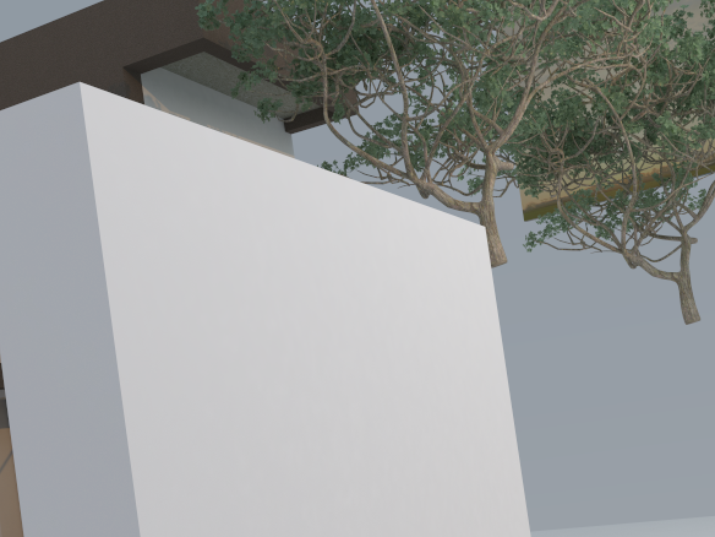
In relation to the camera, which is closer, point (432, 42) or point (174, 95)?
point (432, 42)

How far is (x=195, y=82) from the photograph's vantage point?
40.8 ft

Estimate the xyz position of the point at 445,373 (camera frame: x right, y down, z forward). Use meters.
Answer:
(0.49, 0.59, 6.14)

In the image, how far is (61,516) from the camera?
11.3ft

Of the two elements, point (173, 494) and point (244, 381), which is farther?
point (244, 381)

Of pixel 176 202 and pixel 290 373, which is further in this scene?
pixel 290 373

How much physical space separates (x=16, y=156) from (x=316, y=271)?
63.7 inches

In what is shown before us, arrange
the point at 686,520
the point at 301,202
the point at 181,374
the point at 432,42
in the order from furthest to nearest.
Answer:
1. the point at 686,520
2. the point at 432,42
3. the point at 301,202
4. the point at 181,374

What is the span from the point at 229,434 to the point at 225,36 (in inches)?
310

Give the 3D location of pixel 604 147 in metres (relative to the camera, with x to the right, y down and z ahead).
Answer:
(3.50, -1.69, 16.10)

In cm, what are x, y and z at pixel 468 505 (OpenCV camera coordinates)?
(63, 134, 608)

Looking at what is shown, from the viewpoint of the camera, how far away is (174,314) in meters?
3.76

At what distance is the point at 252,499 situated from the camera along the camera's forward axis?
3.98 meters

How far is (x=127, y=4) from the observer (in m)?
11.2

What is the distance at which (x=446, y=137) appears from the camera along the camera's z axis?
34.8 feet

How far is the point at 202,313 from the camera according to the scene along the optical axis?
12.9ft

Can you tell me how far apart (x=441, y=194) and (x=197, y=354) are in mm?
5757

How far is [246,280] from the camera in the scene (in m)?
4.28

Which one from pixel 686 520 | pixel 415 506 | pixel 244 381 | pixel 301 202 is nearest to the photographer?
pixel 244 381

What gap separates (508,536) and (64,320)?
3.95 m

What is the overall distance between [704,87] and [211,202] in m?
11.4

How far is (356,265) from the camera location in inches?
209

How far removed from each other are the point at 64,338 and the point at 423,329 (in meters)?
2.79
